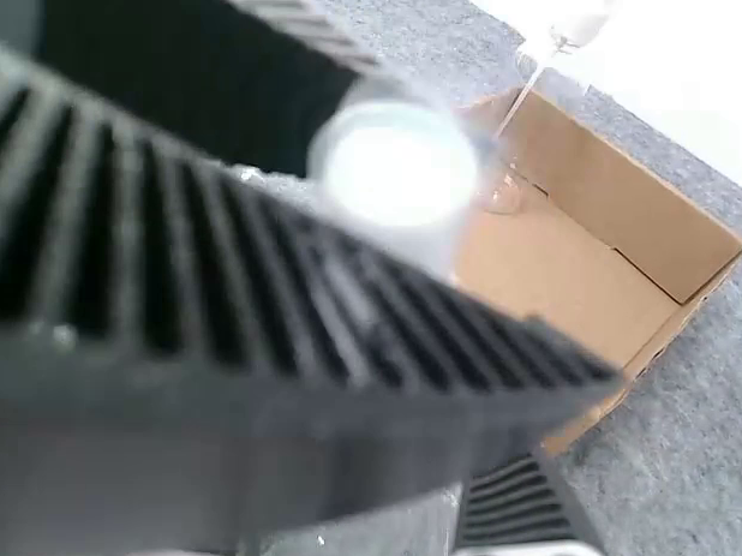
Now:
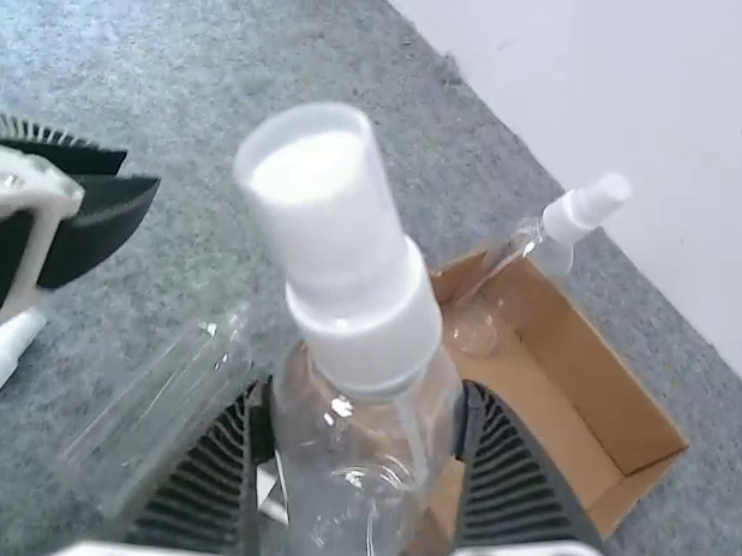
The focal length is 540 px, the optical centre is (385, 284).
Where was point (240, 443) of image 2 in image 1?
on the gripper
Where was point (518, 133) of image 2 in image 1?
[507, 21]
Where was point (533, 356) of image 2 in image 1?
[562, 209]
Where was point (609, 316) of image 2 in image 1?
hidden
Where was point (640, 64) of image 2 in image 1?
out of view
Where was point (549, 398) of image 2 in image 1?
[586, 245]
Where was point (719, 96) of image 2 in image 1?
out of view
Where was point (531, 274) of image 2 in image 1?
[546, 107]
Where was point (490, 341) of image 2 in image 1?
[514, 200]
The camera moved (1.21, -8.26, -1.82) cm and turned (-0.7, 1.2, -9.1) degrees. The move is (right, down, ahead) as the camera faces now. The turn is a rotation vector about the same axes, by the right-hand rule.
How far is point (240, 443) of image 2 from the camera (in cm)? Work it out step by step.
Match in image 1: it moves with the camera, so can't triangulate
Depth: about 10.3 cm
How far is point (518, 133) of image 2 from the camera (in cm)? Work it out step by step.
Match in image 1: (507, 21)
Lens distortion: small
Without the rotation = (507, 21) rotated by (0.7, -1.2, 9.1) degrees = (536, 36)
Disparity in y = 36 - 133 = -97 px
Pixels from centre = 36 - 284 = -248 px
Depth = (focal length * move down - pixels from centre * move ahead) / disparity = (540 * (-8.26) - (-248) * (-1.82)) / (-97) = (-4460.4 - 451.36) / (-97) = -4911.76 / (-97) = 50.6 cm
